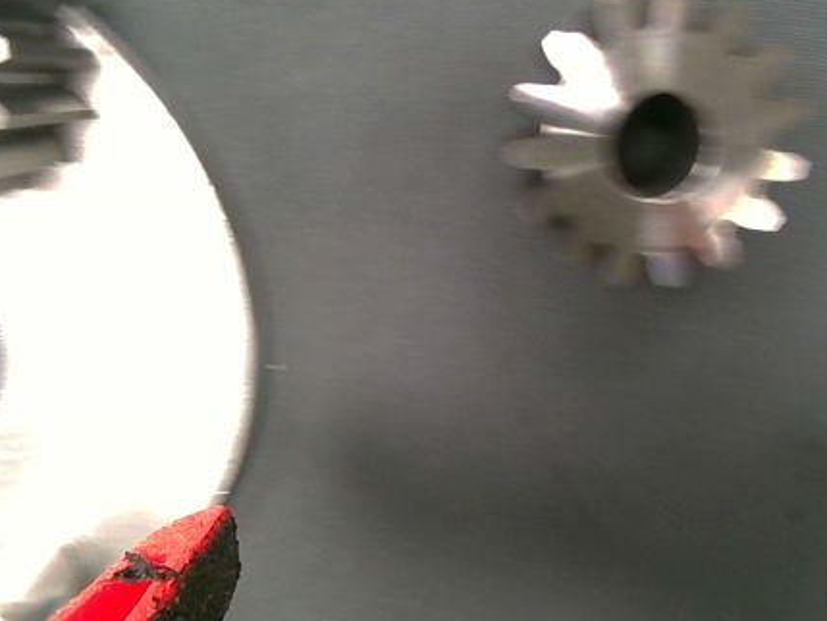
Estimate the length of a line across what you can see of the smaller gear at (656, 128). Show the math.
Actual size ≈ 3.5 cm
Edges: (581, 33), (736, 228)
Apparent size = √((736 - 581)² + (228 - 33)²) = 249 px
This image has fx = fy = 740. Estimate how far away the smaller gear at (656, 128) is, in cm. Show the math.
Distance = focal length × actual size / apparent size = 740 × 3.5 / 249 = 10.4 cm
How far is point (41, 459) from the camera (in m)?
0.137
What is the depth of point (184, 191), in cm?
12.0
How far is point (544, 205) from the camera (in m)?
0.105
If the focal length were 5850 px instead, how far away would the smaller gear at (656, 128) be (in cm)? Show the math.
Distance = focal length × actual size / apparent size = 5850 × 3.5 / 249 = 82.2 cm
